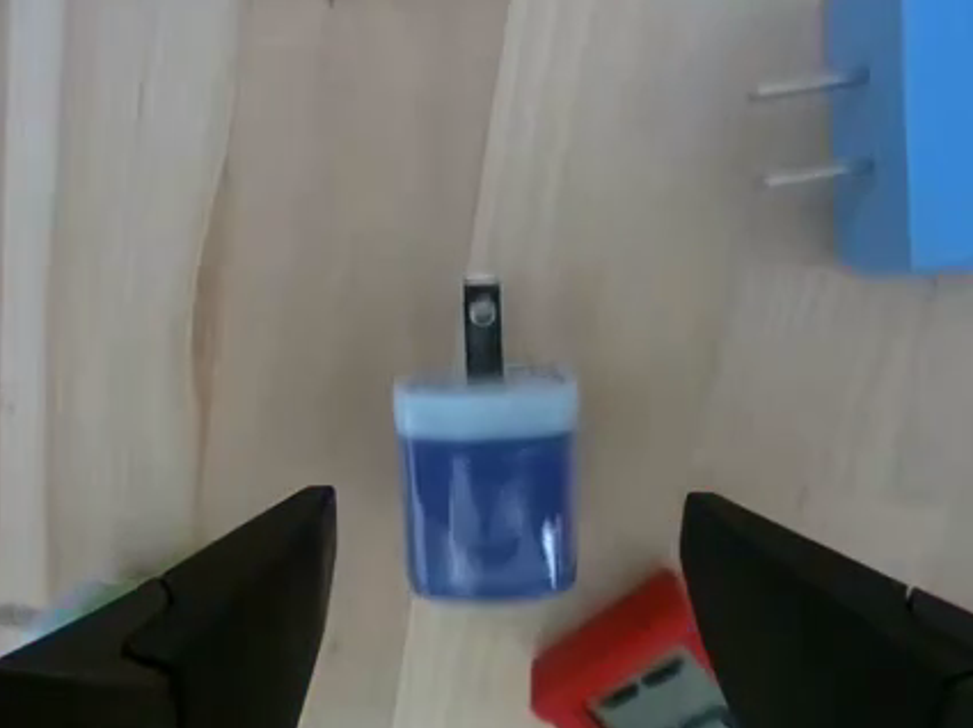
Q1. lateral offset of the small red digital clock located at [626, 692] from the gripper fingers in centimetres? Positive means right.
A1. 2.4

Q2. How far forward of the tool tip is the metal prong located at [825, 83], along the tool axis in centimetres?
A2. 3.0

Q3. I'd like to know the vertical offset, gripper frame, from my fingers' line to the small red digital clock located at [626, 692]. Answer in centimetres. Positive means down.
A3. 4.2

Q4. Is it a move to the right to line the TCP up with the metal prong located at [825, 83]? Yes or no?
A4. yes

Q5. Please estimate how far the small red digital clock located at [626, 692] lies ahead of the gripper tips along its pointing axis. Answer in centimetres.
A5. 1.1

